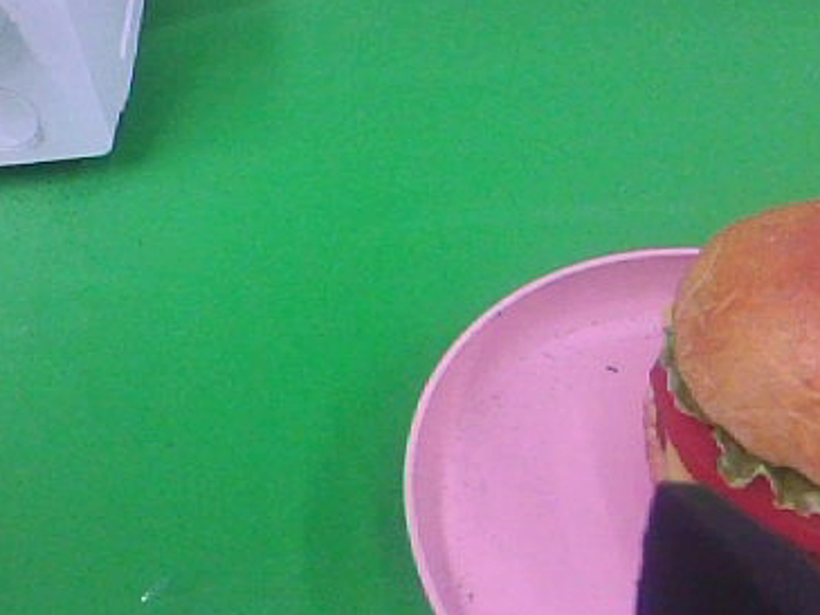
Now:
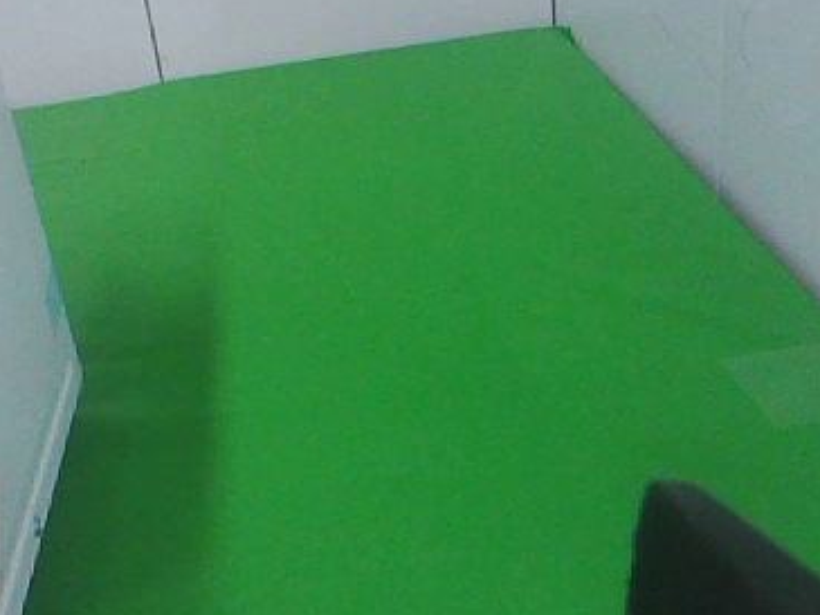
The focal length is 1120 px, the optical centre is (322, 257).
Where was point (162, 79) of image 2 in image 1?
out of view
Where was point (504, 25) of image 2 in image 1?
out of view
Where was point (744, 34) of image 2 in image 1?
out of view
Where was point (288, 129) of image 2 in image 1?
out of view
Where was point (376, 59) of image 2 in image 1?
out of view
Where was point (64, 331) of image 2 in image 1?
out of view
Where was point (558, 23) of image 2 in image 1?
out of view
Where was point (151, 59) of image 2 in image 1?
out of view
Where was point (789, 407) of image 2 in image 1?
out of view
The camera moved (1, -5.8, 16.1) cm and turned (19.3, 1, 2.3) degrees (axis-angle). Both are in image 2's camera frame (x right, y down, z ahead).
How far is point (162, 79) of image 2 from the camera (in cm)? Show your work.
Match in image 1: out of view, so can't triangulate
Estimated depth: about 97.2 cm
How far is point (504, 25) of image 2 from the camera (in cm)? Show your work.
Match in image 1: out of view, so can't triangulate
Estimated depth: about 96.3 cm
